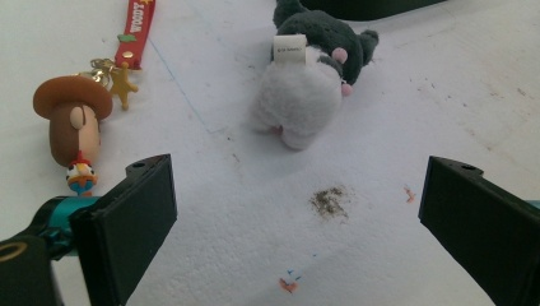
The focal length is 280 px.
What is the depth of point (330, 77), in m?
0.15
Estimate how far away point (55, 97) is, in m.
0.14
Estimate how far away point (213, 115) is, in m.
0.19
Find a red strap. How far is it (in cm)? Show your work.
Position in the image: (134, 50)
Opposite edges: (125, 31), (146, 36)
Size in the image = sqrt((146 - 125)^2 + (36 - 31)^2) = 22 px
Real size: about 1.7 cm
Depth = focal length * real size / size in the image = 280 * 1.7 / 22 = 21.6 cm
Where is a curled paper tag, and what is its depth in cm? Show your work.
Position in the image: (289, 43)
Opposite edges: (274, 49), (305, 49)
Size in the image = 305 - 274 = 31 px
Real size: about 1.6 cm
Depth = focal length * real size / size in the image = 280 * 1.6 / 31 = 14.5 cm
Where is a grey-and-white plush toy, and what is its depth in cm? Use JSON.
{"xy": [305, 88], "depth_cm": 14.7}
